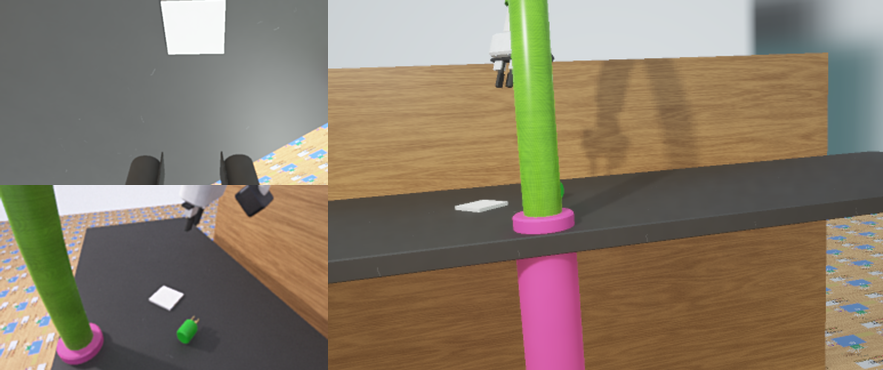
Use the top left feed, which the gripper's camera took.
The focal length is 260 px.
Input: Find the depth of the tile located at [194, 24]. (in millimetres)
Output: Depth: 297 mm.
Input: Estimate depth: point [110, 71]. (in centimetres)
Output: Point [110, 71] sits about 37.3 cm away.
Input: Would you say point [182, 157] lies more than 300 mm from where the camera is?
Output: Yes.
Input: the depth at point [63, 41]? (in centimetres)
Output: 34.7 cm or so.
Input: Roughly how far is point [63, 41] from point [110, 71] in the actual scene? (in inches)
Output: About 2.7 in apart.
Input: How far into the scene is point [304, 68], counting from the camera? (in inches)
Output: The camera is 12.8 in from point [304, 68].
